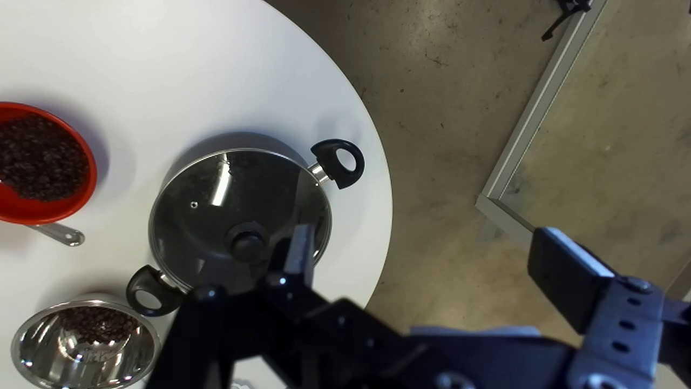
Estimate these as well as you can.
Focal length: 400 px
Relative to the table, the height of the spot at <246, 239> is 0.149 m.
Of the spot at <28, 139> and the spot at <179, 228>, the spot at <28, 139> is lower.
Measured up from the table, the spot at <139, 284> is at 0.104 m.
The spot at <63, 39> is 0.000 m above the table.
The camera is 0.593 m above the table.
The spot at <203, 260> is 0.105 m above the table.
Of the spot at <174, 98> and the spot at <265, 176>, the spot at <174, 98> is lower.
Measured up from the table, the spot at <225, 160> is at 0.108 m.
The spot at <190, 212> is 0.111 m above the table.
